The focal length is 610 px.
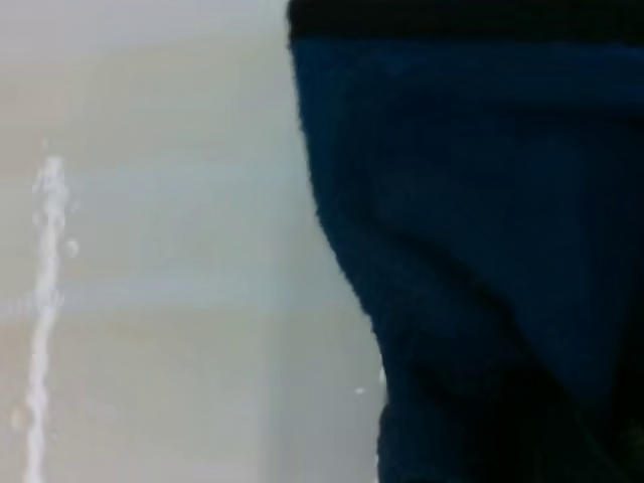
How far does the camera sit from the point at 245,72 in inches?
5.60

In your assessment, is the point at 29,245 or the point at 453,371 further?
the point at 29,245

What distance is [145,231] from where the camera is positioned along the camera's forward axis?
0.146m

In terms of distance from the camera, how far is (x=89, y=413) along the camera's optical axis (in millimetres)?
149

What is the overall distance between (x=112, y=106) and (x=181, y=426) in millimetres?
78

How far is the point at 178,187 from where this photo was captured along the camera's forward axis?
145mm

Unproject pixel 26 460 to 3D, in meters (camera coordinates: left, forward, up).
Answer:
(0.071, 0.152, -0.053)

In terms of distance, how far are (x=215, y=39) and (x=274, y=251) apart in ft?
0.167

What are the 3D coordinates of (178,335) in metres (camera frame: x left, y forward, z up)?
(0.033, 0.145, -0.021)

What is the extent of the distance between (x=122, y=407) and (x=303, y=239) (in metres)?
0.060

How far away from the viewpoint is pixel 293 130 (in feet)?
0.466

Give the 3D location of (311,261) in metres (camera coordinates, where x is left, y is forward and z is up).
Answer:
(0.001, 0.140, -0.003)

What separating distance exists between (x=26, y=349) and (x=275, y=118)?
83 mm

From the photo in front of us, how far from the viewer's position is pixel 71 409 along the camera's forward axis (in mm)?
150

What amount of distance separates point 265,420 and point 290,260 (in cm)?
3.8

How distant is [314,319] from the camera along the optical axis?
139mm

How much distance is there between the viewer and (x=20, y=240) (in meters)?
0.151

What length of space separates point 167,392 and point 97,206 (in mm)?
48

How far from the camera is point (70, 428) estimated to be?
0.150 meters
